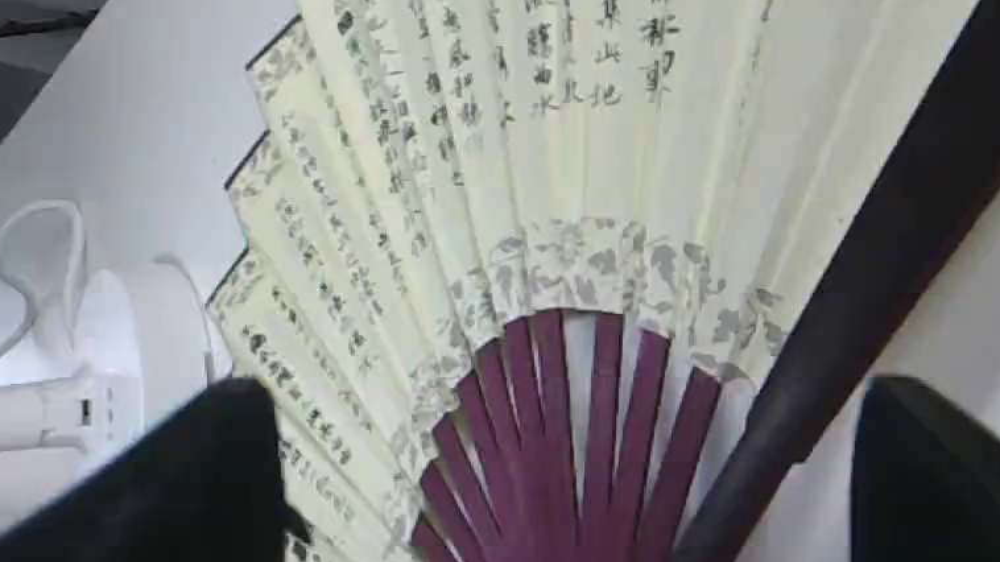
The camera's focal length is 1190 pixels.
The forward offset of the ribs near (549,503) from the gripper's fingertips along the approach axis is 5.5 inches.
